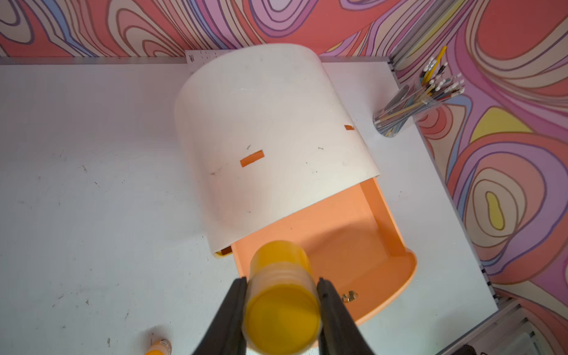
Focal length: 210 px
the spot at pixel [526, 195] z-depth: 48 cm
closer to viewer the spot at pixel [237, 188] vs the spot at pixel [160, 125]: the spot at pixel [237, 188]
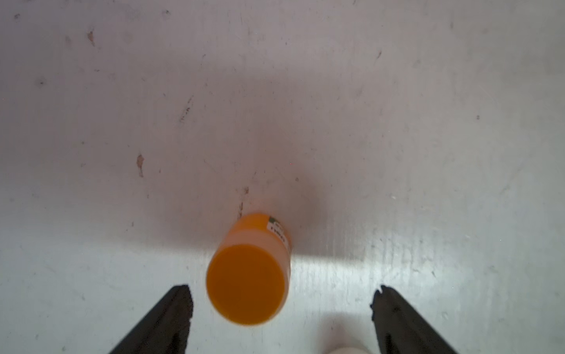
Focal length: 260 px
the spot at pixel [42, 285] z-depth: 15 cm
closer to viewer the spot at pixel [305, 106] vs the spot at pixel [88, 247]: the spot at pixel [305, 106]
